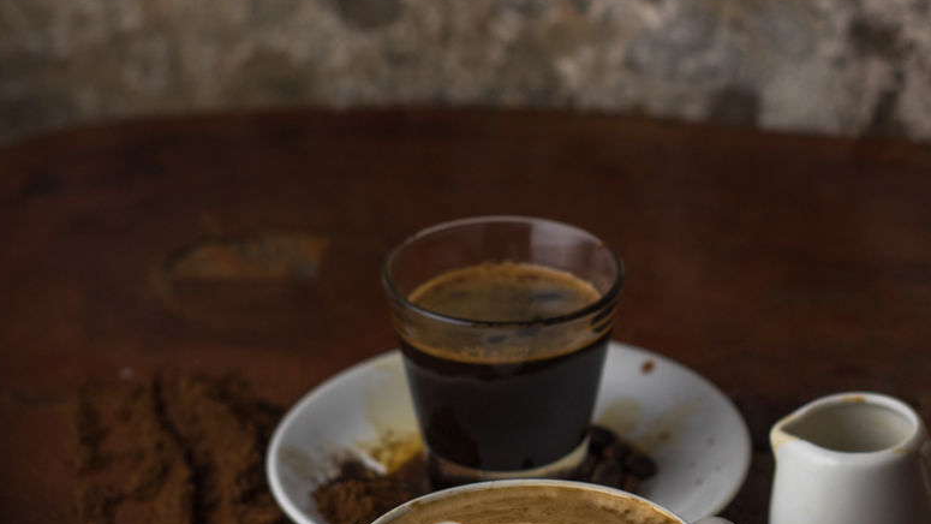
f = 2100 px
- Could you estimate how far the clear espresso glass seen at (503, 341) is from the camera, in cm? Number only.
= 65.6
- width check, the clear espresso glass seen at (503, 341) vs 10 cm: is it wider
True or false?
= False
